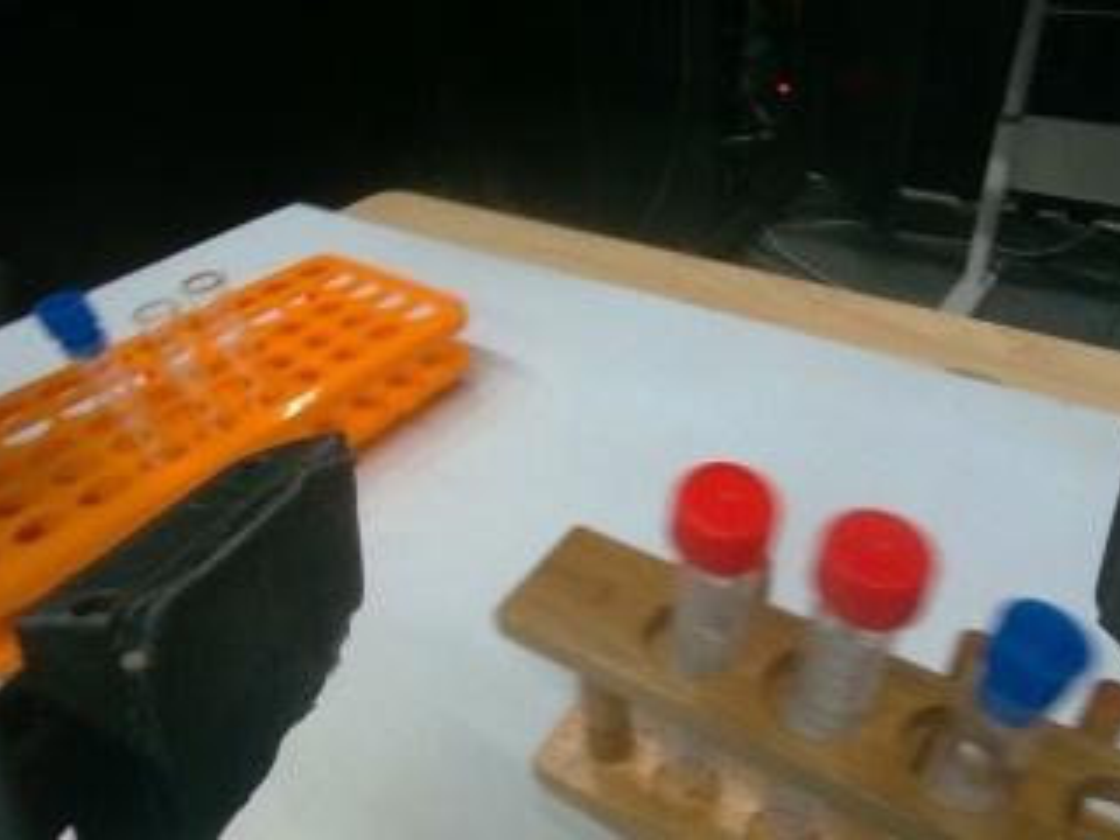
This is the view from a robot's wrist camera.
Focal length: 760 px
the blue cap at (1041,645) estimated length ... 21 millimetres.
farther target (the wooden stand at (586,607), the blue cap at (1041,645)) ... The wooden stand.
